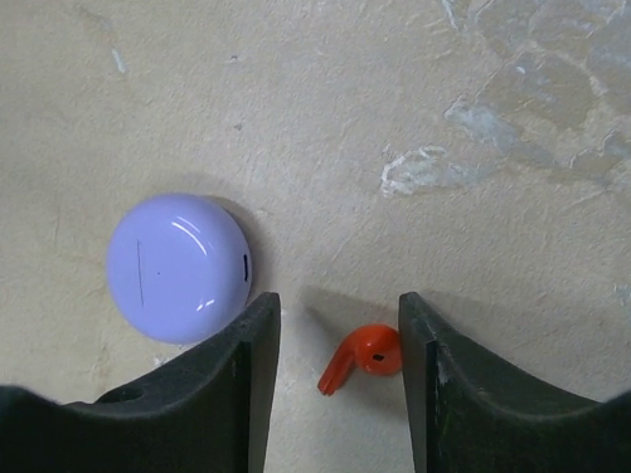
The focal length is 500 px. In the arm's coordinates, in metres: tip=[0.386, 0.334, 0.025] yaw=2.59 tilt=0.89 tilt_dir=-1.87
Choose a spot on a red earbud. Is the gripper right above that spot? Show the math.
Red earbud: at (363, 351)
Going straight down, the gripper lands at: (348, 300)
Gap right in the image ≈ 0.006 m
Gap up in the image ≈ -0.015 m
Image right, in the arm's axes = (cos(yaw), sin(yaw)) = (cos(2.59), sin(2.59)) = (-0.852, 0.524)
Image up, in the arm's axes = (-sin(yaw), cos(yaw)) = (-0.524, -0.852)
Move = gap right · image right + gap up · image up = 0.006 · (-0.852, 0.524) + (-0.015) · (-0.524, -0.852) = (0.003, 0.016) m
Goal = tip + move = (0.386, 0.334) + (0.003, 0.016) = (0.389, 0.350) m
Distance to move = √(0.003² + 0.016²) = 0.016 m
Lined up (within 0.02 m)? 0.016 < 0.02, so yes
